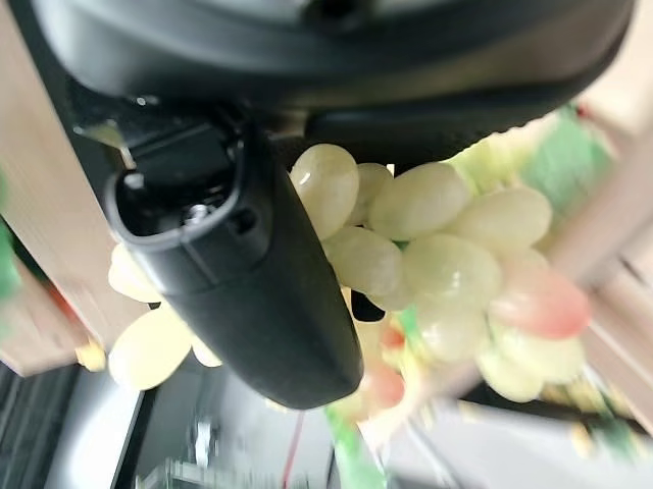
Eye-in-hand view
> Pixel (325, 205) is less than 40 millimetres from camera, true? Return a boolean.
False
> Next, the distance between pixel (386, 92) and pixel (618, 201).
21.9 centimetres.
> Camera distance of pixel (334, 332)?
7.3 centimetres.
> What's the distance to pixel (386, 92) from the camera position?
4.9 centimetres.
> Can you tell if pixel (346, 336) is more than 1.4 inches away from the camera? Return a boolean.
True
